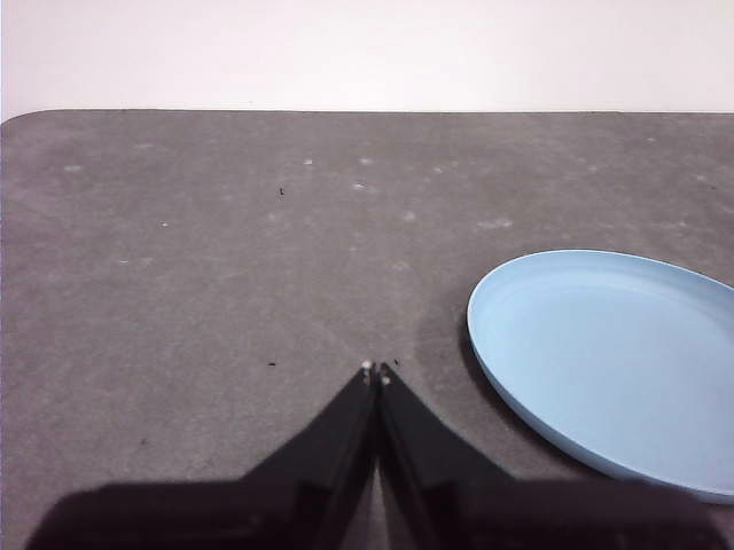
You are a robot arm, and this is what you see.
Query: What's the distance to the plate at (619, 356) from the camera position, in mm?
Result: 320 mm
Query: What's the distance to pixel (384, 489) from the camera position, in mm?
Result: 113 mm
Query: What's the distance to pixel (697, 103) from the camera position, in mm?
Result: 828 mm
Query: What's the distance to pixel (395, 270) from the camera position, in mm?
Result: 399 mm
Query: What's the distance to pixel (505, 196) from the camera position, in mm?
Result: 529 mm
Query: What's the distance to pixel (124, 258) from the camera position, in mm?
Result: 393 mm
